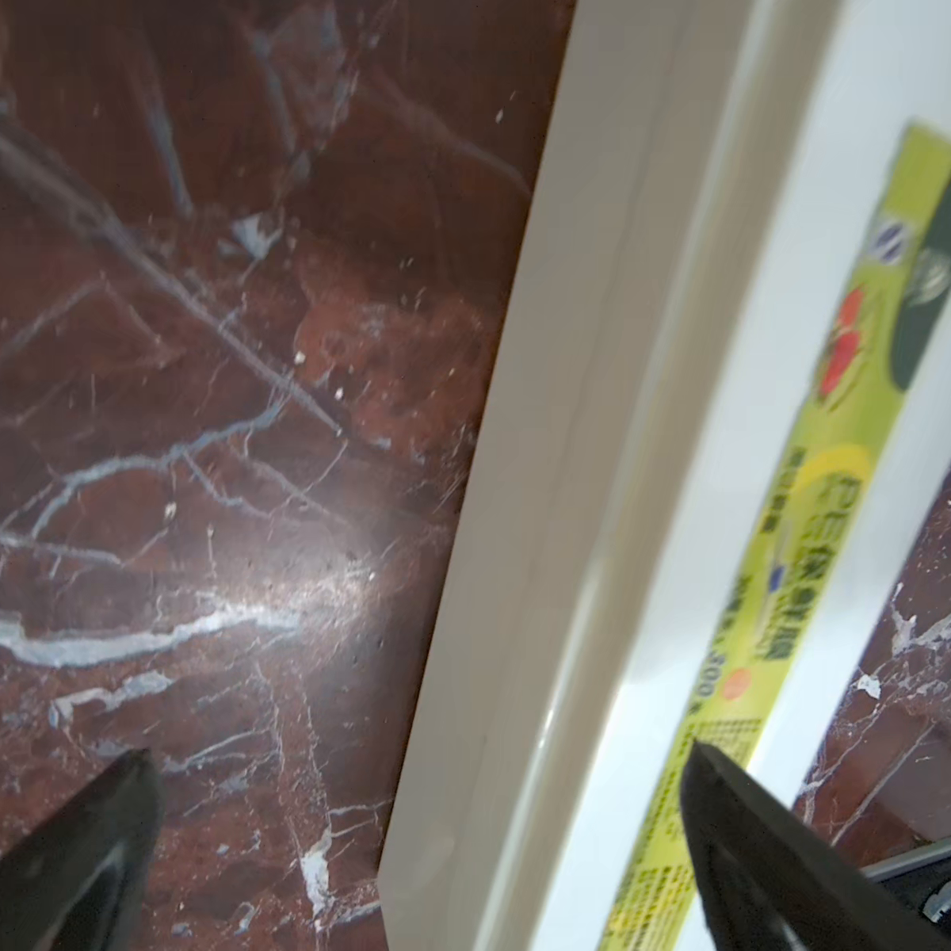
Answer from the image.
Query: Quick one: is the yellow-green label leftward of the tool tip?
Result: Nope
Query: Up or down from the gripper's aim in the wrist cam: how far to the yellow-green label, in inches? Positive means down.
Result: -3.5
Query: How far in the gripper's pointing direction does the yellow-green label lie beyond the fingertips, in inches?
Result: 1.7
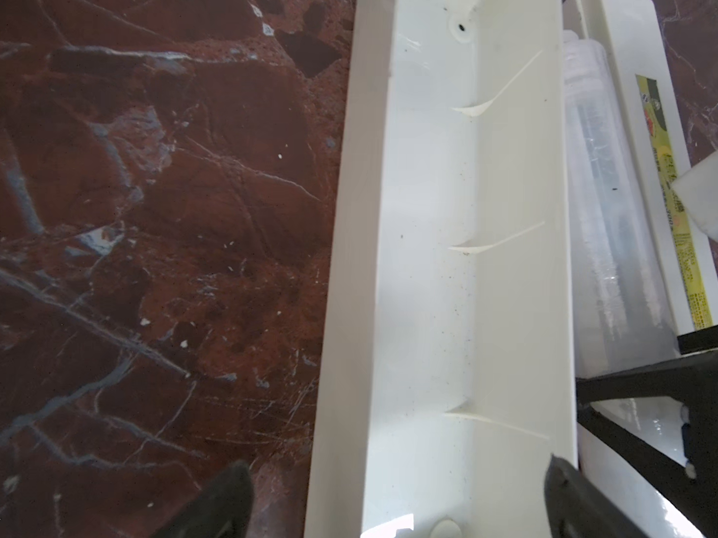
Query: Quick one: is the whitish translucent plastic wrap roll at column 625, row 335 leftward of the tool tip?
Result: Nope
Query: How far in the gripper's pointing direction does the whitish translucent plastic wrap roll at column 625, row 335 lie beyond the fingertips, in inches?
Result: 3.2
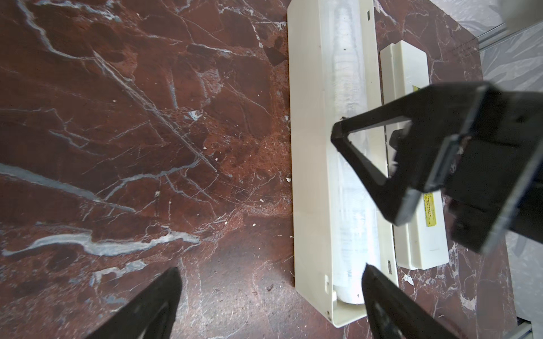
Query: Quick one: is the whitish translucent plastic wrap roll leftward of the tool tip?
Result: Nope
Query: How far in the gripper's pointing direction does the whitish translucent plastic wrap roll lie beyond the fingertips, in inches?
Result: 2.8
